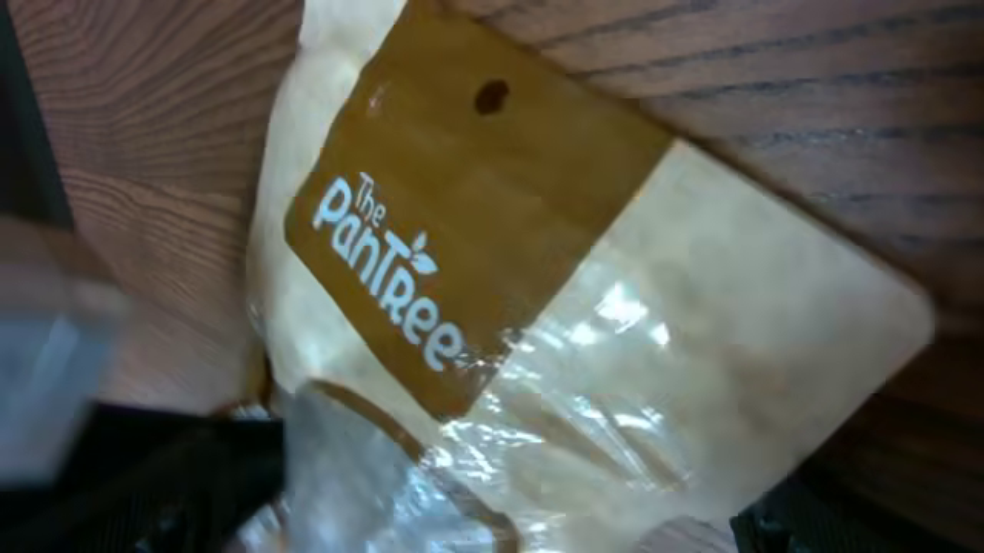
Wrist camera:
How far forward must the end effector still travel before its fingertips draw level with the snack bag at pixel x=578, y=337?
around 0.009 metres
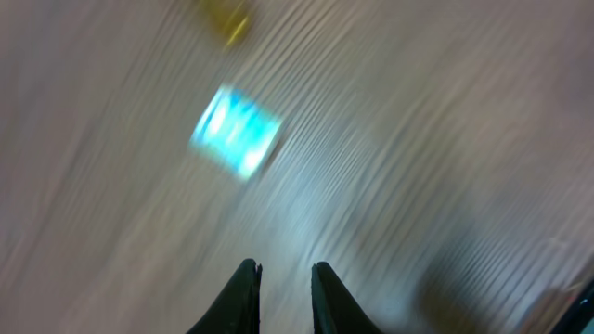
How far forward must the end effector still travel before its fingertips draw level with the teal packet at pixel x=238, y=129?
around 0.228 metres
